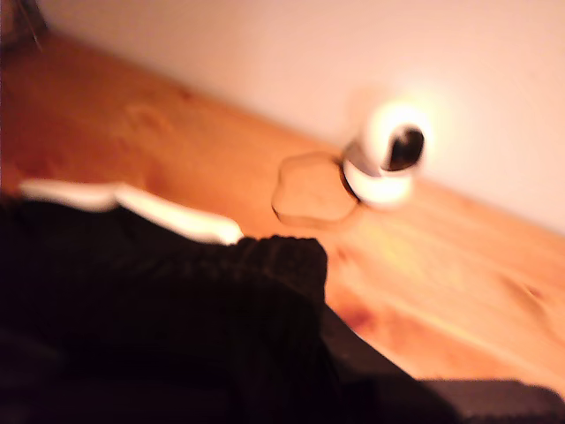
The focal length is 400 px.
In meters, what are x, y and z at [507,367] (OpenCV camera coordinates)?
(0.224, 0.159, 0.412)

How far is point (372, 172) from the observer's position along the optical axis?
0.49 m

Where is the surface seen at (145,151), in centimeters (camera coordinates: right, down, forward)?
(-18.6, -7.9, 52.7)

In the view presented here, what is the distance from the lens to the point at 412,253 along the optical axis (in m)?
0.48

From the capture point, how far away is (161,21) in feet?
1.78

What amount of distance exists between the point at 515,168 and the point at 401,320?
23.5 cm

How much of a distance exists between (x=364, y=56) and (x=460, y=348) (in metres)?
0.33

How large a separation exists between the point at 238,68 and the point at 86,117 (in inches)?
8.56

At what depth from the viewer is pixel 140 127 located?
0.55m

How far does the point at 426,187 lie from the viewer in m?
0.54

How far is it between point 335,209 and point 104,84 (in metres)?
0.39

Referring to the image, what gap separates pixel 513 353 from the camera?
0.42 metres

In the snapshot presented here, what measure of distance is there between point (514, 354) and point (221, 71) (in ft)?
1.64

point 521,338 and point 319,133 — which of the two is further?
point 319,133

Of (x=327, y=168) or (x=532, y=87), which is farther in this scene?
(x=327, y=168)

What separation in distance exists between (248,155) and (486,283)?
33.4 cm

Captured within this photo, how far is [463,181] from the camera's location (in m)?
0.54

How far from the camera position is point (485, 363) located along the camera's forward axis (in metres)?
0.41

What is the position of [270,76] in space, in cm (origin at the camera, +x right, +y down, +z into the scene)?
(-2.3, -18.1, 53.5)

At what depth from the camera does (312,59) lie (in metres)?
0.49
